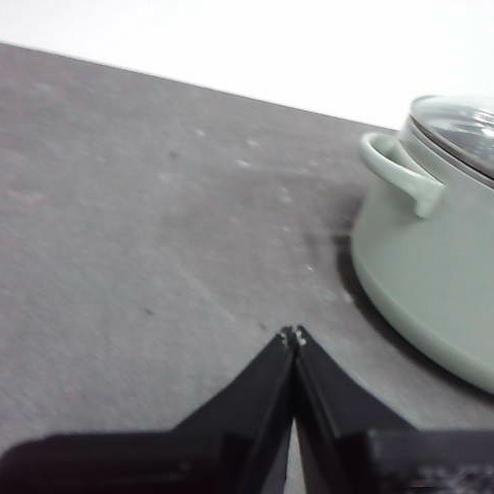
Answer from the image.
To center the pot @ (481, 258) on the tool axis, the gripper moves 0.11 metres to the right and 0.03 metres down.
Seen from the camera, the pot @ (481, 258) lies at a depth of 0.27 metres.
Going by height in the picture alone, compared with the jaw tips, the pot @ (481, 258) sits higher.
